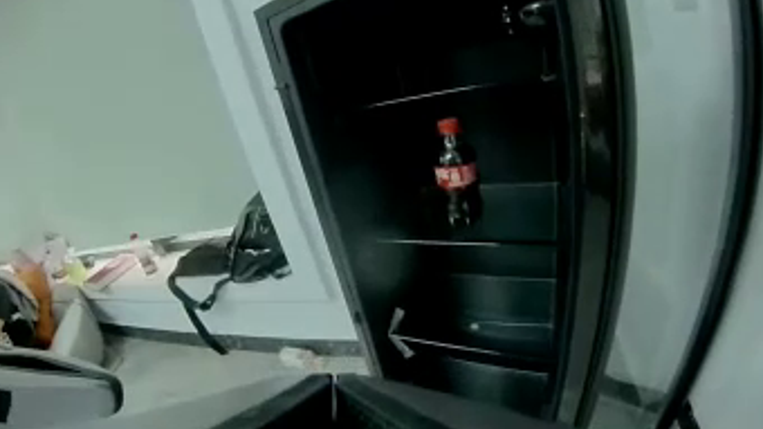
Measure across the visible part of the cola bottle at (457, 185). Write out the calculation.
Physical size ≈ 16.5 cm
Edge pixels: (448, 120), (463, 227)
Apparent size = √((463 - 448)² + (227 - 120)²) = 108 px
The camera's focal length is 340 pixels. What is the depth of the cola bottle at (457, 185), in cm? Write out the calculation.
Distance from the camera = focal length × physical size / apparent size = 340 × 16.5 / 108 = 51.9 cm
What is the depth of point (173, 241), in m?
1.533
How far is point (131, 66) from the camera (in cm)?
115.9
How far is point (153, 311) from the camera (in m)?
1.526
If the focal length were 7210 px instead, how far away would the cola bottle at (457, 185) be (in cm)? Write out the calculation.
Distance from the camera = focal length × physical size / apparent size = 7210 × 16.5 / 108 = 1101.5 cm
